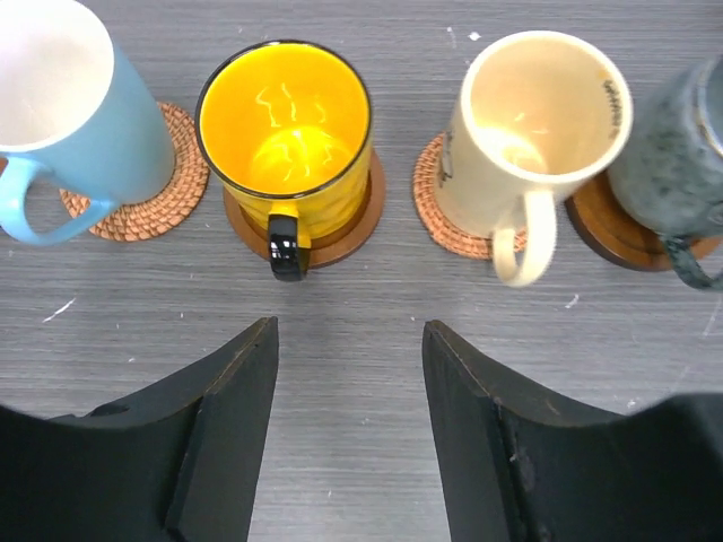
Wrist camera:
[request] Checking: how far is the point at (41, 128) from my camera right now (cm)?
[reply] 21.8
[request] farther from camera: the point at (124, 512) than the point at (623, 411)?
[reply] no
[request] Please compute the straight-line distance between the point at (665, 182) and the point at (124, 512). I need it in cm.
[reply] 27.8
